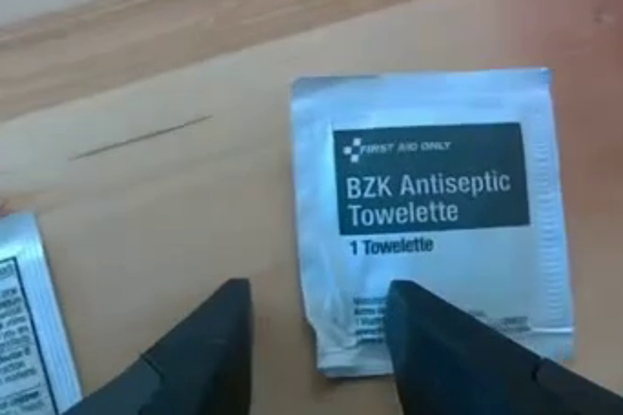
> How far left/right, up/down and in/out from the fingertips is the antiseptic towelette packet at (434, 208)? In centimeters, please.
right by 1.8 centimetres / up by 2.1 centimetres / forward by 0.2 centimetres
